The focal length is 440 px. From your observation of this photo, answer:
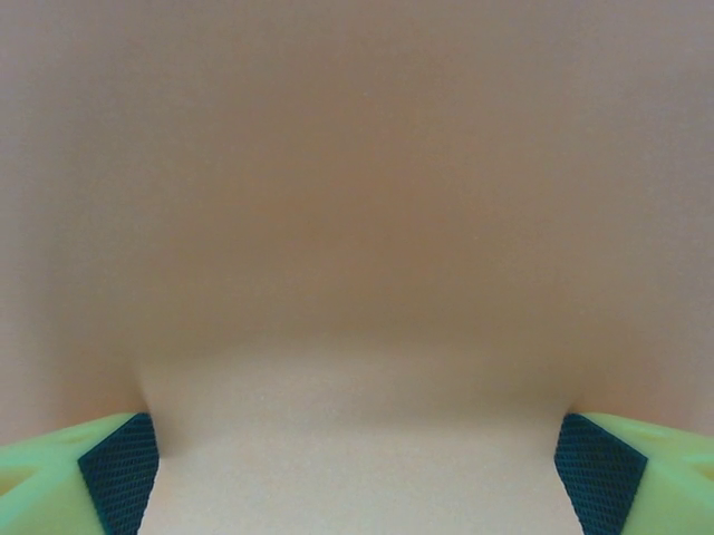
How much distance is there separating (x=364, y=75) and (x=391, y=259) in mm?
28

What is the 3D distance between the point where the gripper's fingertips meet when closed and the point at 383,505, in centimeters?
1.6

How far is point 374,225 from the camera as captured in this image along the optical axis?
0.071m

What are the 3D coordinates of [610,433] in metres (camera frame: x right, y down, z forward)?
(0.045, 0.029, 0.076)

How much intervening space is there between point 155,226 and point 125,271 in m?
0.010

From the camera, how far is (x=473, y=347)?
0.257 ft

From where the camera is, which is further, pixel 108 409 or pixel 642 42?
pixel 108 409

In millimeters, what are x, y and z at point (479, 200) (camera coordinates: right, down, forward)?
(20, -11, 69)

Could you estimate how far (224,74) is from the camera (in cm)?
6.3

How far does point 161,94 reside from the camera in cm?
6.4

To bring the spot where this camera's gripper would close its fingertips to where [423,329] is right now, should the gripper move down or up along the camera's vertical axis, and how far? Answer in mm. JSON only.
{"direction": "up", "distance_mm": 24}

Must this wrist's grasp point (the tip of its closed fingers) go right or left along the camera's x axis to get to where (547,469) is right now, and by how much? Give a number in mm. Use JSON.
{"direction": "right", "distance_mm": 38}

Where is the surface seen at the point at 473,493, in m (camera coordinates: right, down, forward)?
(0.026, 0.047, 0.092)

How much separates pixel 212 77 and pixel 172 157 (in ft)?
0.045

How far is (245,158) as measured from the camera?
67 millimetres

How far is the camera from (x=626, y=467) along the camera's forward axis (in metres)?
0.071

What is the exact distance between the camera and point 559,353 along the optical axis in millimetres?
79

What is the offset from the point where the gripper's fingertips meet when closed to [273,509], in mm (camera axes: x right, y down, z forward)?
(-18, 17, 2)

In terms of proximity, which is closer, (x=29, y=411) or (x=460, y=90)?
(x=460, y=90)

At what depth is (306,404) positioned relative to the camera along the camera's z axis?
8.4cm

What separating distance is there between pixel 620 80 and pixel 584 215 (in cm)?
2.0

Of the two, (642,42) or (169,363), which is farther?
(169,363)

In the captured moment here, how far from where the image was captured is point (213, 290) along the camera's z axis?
7.5 centimetres

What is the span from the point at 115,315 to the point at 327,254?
0.040 metres

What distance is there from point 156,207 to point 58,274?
0.023 meters
